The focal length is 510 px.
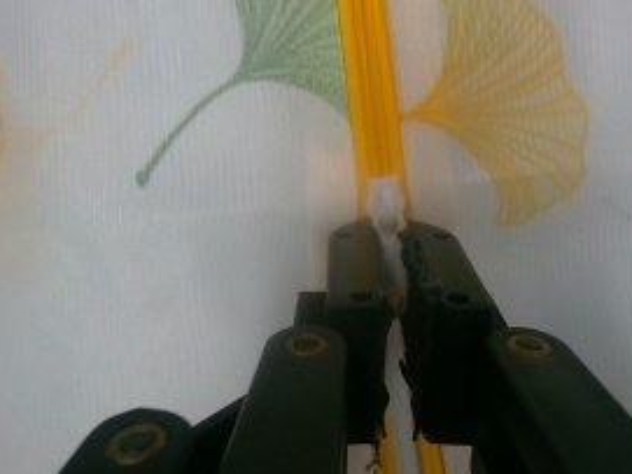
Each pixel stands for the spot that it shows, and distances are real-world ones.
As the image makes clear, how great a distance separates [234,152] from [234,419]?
0.174ft

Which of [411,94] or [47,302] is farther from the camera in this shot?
[47,302]

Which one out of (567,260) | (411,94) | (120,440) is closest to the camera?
(120,440)

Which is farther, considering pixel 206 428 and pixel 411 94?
pixel 411 94

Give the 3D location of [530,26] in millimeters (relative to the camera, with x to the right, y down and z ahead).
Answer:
(52, -51, 121)

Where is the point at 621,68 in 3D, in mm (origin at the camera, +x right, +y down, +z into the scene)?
(75, -41, 120)

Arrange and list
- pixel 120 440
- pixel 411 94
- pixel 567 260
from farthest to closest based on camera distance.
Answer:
pixel 567 260, pixel 411 94, pixel 120 440

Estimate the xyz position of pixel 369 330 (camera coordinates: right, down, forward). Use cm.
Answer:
(0.8, 1.4, 7.6)

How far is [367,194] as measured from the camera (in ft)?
0.34

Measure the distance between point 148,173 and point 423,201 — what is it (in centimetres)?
6.6

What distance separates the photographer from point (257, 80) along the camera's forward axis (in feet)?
0.37

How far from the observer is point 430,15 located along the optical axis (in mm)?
104

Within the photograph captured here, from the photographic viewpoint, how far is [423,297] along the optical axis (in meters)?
0.08

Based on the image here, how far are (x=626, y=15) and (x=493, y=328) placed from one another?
0.10 meters

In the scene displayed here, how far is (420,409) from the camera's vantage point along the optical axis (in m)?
0.08

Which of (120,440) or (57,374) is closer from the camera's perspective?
(120,440)

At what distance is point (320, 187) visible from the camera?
0.338ft

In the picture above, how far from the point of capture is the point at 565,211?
0.12 metres

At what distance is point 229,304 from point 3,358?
66mm

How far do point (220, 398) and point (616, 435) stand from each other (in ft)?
0.24

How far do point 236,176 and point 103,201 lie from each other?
0.04m

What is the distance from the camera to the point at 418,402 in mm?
80

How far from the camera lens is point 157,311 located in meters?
0.11
